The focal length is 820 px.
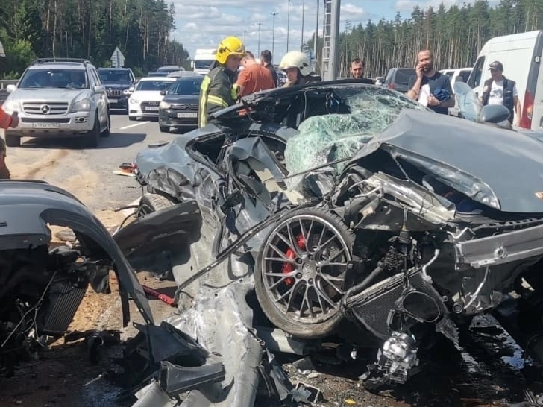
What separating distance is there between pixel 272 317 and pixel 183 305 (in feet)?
3.70

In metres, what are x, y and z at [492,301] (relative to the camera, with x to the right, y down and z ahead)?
(1.18, 0.53, 4.38)

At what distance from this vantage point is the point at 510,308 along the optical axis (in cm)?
524

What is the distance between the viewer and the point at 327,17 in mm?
23423

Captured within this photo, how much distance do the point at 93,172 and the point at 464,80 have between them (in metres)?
14.6

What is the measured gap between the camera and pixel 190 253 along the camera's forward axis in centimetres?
614

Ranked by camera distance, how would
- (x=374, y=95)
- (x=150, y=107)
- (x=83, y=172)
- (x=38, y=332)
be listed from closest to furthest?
(x=38, y=332)
(x=374, y=95)
(x=83, y=172)
(x=150, y=107)

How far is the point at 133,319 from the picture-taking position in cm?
600

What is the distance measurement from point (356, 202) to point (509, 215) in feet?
2.69

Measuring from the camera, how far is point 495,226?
4.27 meters

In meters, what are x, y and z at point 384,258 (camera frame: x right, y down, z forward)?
(0.63, 0.31, 4.57)

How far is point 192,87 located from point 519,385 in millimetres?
18084

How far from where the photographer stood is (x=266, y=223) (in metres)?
5.17

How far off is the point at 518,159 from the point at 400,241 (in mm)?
1036

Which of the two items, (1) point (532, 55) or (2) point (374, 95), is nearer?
(2) point (374, 95)

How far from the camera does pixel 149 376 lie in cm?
462

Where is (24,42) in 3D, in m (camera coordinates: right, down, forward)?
(-16.20, -10.49, 54.54)

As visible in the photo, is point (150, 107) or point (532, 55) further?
point (150, 107)

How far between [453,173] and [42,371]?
273 cm

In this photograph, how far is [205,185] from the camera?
6303 mm

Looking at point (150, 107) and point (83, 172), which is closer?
point (83, 172)

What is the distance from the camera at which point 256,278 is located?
16.6 ft

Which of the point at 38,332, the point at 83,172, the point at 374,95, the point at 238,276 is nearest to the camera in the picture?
the point at 38,332
